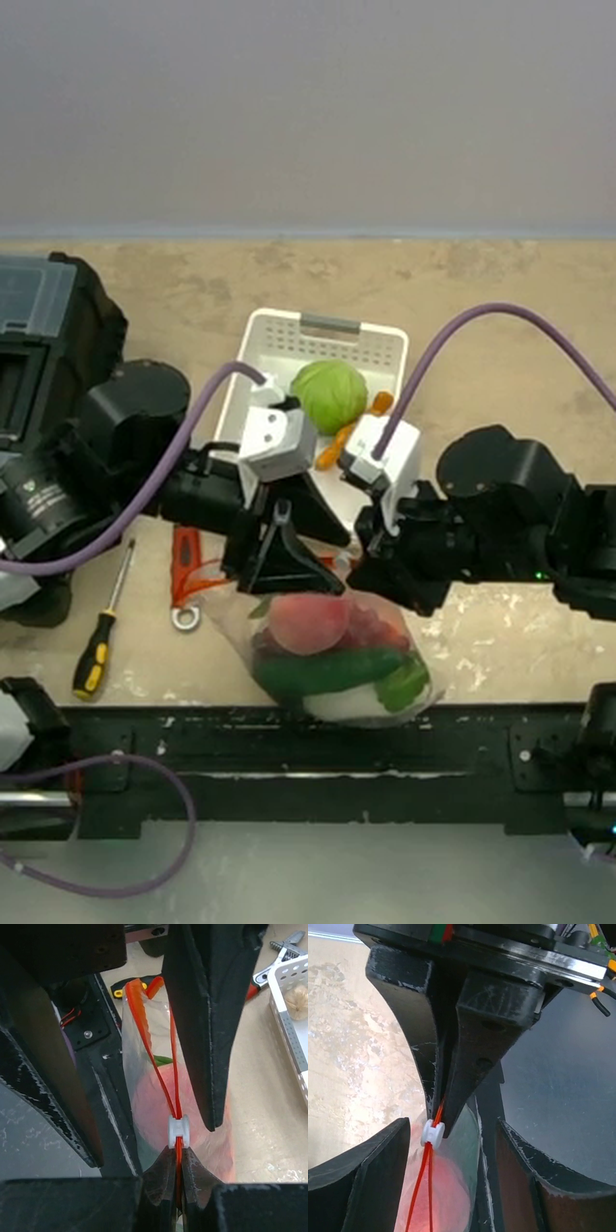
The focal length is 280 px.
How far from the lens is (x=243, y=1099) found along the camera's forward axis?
1.323 feet

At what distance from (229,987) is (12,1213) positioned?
7.3 centimetres

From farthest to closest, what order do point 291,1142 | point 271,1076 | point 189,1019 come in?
point 271,1076 → point 291,1142 → point 189,1019

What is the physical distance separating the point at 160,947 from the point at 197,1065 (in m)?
0.415

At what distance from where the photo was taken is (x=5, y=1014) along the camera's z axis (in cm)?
6.9

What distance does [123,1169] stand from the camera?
1.383 feet

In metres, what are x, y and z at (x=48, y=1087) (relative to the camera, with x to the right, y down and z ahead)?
(-0.031, 0.003, 0.085)

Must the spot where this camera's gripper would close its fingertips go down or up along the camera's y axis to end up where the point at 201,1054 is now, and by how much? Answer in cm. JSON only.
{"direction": "up", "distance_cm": 4.6}

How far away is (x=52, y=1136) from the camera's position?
466 millimetres

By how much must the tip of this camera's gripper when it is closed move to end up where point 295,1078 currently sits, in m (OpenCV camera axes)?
(0.194, -0.037, 0.244)

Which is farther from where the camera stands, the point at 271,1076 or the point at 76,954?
the point at 271,1076

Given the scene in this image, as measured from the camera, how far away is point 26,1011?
8.0 centimetres

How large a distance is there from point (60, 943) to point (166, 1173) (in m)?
0.087

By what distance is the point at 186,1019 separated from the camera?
4.06 inches

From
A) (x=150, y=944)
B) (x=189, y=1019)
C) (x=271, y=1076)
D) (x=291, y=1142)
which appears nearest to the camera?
(x=189, y=1019)

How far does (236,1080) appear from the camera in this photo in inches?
16.22

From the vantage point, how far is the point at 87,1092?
46.6 centimetres

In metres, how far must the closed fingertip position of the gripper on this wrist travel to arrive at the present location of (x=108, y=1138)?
0.311

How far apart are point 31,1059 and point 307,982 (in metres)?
0.428

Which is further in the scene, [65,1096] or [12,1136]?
[12,1136]

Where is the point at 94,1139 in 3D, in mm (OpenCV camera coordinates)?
(-22, 23, 108)

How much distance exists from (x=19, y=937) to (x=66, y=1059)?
0.133 feet

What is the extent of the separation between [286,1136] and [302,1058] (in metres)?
0.124

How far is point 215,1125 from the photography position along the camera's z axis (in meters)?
0.114

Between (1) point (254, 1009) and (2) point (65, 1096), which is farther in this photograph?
(1) point (254, 1009)

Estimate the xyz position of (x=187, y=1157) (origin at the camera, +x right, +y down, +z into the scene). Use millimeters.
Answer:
(14, 33, 116)

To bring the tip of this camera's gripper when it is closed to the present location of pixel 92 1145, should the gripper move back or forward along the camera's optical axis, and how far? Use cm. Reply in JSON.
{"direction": "back", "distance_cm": 3.9}
